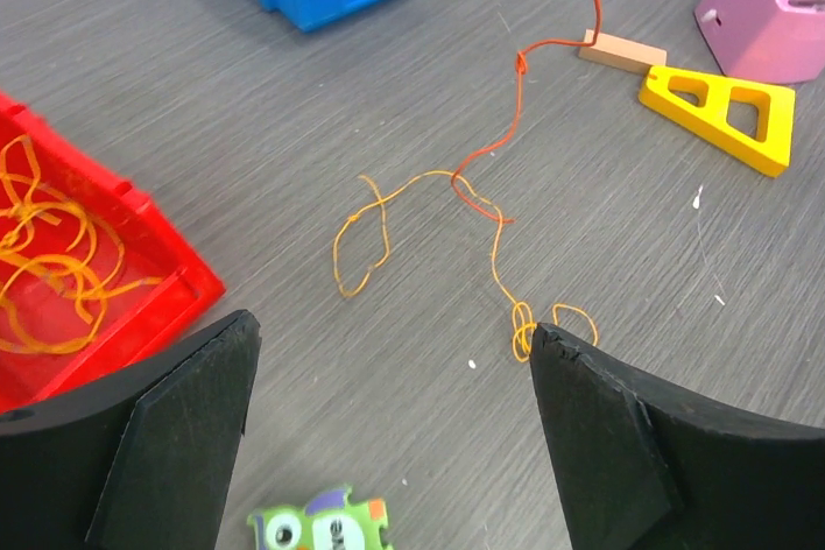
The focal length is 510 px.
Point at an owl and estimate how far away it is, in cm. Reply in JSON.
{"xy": [337, 526], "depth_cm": 25.1}
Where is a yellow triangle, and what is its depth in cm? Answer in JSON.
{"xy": [762, 153], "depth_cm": 40.0}
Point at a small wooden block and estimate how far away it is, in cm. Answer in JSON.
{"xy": [628, 55], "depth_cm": 44.8}
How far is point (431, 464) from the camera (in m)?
0.285
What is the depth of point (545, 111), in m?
0.425
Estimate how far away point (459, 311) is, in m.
0.332
